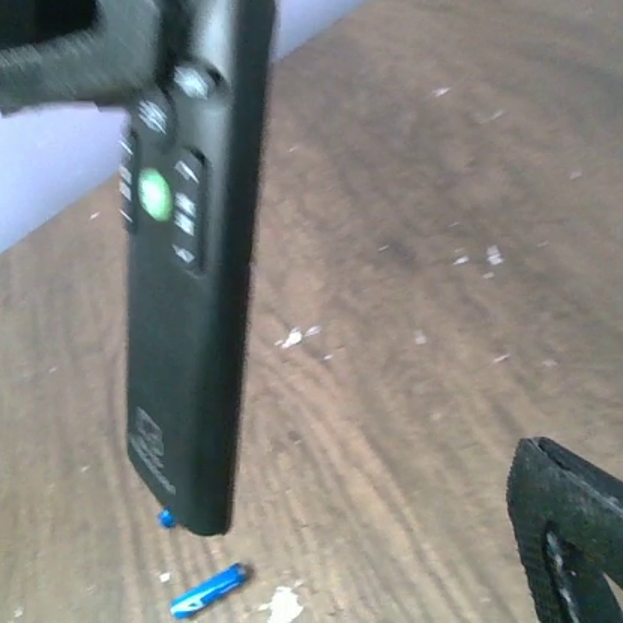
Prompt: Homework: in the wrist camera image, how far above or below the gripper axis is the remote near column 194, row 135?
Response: up 1.9 in

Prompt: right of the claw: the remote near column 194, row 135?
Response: nope

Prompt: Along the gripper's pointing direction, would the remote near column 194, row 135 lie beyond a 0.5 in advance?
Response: yep

